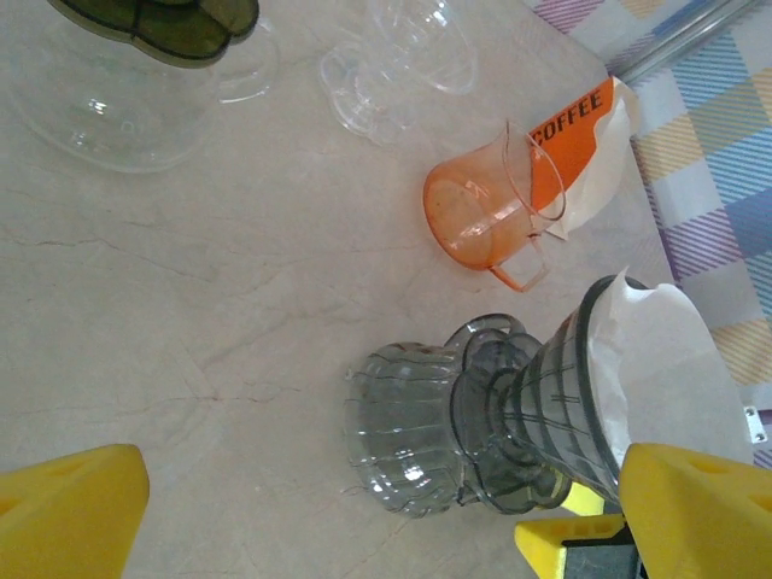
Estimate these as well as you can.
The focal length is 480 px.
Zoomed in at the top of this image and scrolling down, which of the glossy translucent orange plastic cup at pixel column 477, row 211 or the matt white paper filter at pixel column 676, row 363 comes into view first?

the glossy translucent orange plastic cup

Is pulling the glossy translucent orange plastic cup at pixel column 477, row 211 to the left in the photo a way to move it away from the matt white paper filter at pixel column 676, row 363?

yes

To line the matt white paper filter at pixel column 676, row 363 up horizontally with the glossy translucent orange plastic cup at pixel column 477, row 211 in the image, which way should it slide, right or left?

left

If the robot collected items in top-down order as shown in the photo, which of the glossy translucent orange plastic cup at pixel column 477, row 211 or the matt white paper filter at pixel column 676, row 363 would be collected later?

the matt white paper filter

